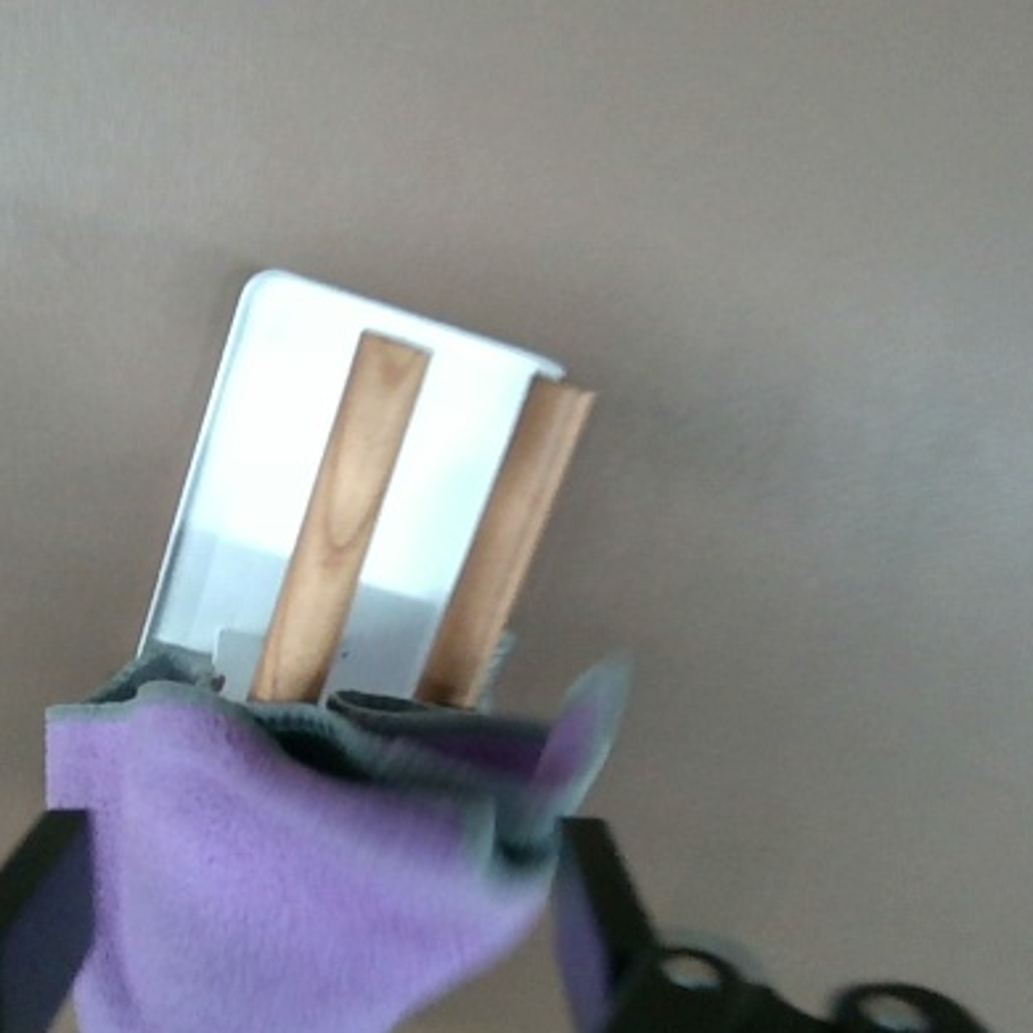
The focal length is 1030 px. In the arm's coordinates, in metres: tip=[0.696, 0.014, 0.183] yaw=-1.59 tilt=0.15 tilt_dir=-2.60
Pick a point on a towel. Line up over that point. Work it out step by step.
Towel: pixel (290, 923)
Where the gripper would land: (321, 795)
Error right in the image: about -0.007 m
Error up in the image: about -0.029 m
Image right, in the arm's axes = (cos(yaw), sin(yaw)) = (cos(-1.59), sin(-1.59)) = (-0.019, -1.000)
Image up, in the arm's axes = (-sin(yaw), cos(yaw)) = (1.000, -0.019)
Move = error right * image right + error up * image up = -0.007 * (-0.019, -1.000) + (-0.029) * (1.000, -0.019) = (-0.029, 0.008) m
New position = tip + move = (0.696, 0.014) + (-0.029, 0.008) = (0.667, 0.022) m
Distance to move = sqrt((-0.029)^2 + 0.008^2) = 0.030 m
Lined up to begin with (within 0.02 m)? 0.030 >= 0.02, so no
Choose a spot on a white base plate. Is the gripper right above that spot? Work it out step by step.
White base plate: pixel (252, 427)
Where the gripper would land: (321, 795)
Error right in the image: about -0.018 m
Error up in the image: about 0.051 m
Image right, in the arm's axes = (cos(yaw), sin(yaw)) = (cos(-1.59), sin(-1.59)) = (-0.019, -1.000)
Image up, in the arm's axes = (-sin(yaw), cos(yaw)) = (1.000, -0.019)
Move = error right * image right + error up * image up = -0.018 * (-0.019, -1.000) + 0.051 * (1.000, -0.019) = (0.051, 0.017) m
New position = tip + move = (0.696, 0.014) + (0.051, 0.017) = (0.747, 0.031) m
Distance to move = sqrt(0.051^2 + 0.017^2) = 0.054 m
Lined up (within 0.02 m)? 0.054 >= 0.02, so no
